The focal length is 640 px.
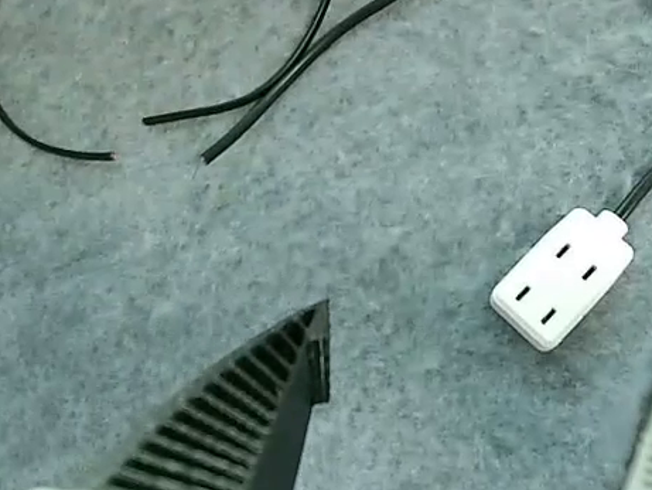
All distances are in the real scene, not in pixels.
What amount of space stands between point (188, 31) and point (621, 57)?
0.198 m

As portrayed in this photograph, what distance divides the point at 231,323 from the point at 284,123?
3.60 inches

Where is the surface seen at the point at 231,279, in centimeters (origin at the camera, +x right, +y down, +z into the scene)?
(-4.1, 1.5, 27.8)

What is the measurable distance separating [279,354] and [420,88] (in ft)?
0.620

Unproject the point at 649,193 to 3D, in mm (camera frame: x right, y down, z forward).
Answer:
(125, -20, 242)

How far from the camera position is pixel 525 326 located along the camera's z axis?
0.226 m

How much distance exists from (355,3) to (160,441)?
24.6 centimetres

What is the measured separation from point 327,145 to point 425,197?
0.165 ft

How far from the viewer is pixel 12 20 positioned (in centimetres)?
34.2

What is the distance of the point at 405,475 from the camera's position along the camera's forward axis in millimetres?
245

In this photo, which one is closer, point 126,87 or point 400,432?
point 400,432

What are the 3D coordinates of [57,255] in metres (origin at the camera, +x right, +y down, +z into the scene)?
(-0.124, 0.005, 0.304)

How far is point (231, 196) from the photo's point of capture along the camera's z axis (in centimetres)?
28.7

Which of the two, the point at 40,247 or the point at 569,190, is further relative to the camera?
the point at 40,247

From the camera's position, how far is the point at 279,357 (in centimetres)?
11.3

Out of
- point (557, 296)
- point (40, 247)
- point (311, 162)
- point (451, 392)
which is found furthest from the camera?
point (40, 247)

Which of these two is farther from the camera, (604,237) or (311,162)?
(311,162)

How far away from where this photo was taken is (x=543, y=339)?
223 mm

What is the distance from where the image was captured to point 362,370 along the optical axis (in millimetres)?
256

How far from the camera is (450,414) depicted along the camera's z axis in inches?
9.64

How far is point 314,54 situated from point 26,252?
0.163 metres

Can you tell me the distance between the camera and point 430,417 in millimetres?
246

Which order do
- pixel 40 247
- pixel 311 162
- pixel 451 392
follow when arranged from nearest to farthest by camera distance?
1. pixel 451 392
2. pixel 311 162
3. pixel 40 247
